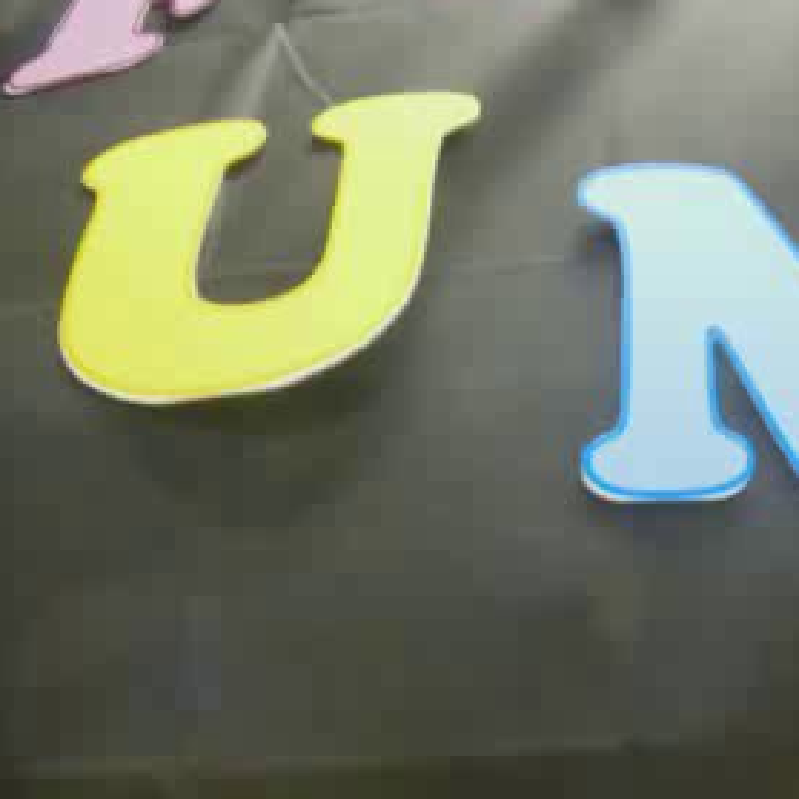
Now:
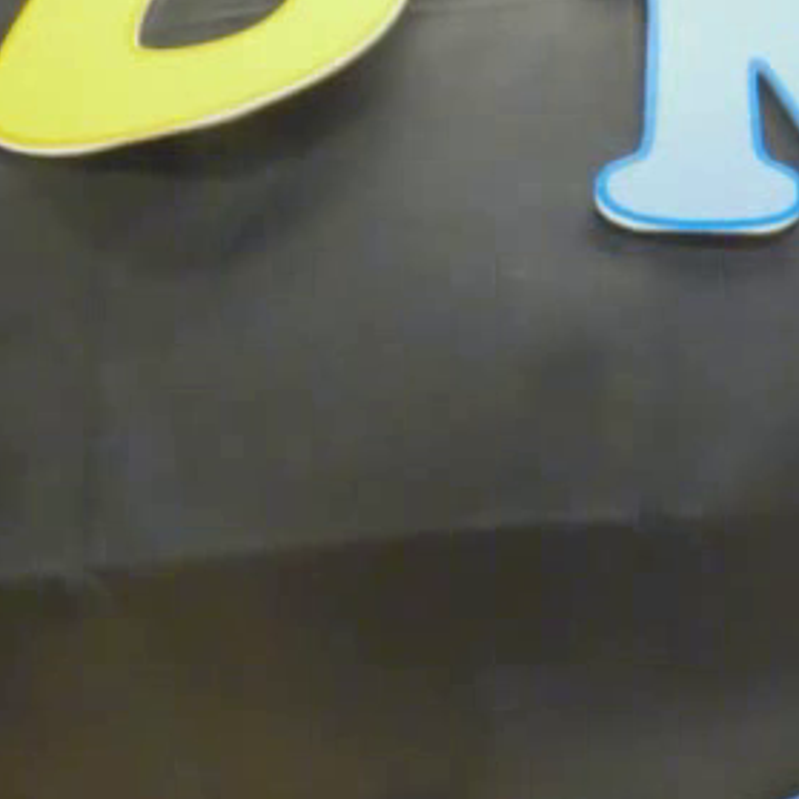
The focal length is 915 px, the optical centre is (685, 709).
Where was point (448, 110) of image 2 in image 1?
[462, 369]
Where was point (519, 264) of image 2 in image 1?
[524, 524]
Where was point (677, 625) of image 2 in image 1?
out of view
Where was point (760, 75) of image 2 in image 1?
[716, 343]
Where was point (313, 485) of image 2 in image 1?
[363, 710]
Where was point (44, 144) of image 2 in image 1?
[125, 389]
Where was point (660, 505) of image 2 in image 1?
[641, 728]
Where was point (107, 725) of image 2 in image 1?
out of view
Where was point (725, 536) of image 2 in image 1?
[695, 752]
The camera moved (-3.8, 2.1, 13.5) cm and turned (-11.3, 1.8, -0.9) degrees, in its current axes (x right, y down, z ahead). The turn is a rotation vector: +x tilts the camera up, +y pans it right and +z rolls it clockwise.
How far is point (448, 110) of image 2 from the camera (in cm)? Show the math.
Same point in image 1: (462, 369)
Lens distortion: too large to triangulate
Depth: about 45.4 cm
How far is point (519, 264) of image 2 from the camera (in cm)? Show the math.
Same point in image 1: (524, 524)
Lens distortion: too large to triangulate
Depth: about 48.8 cm
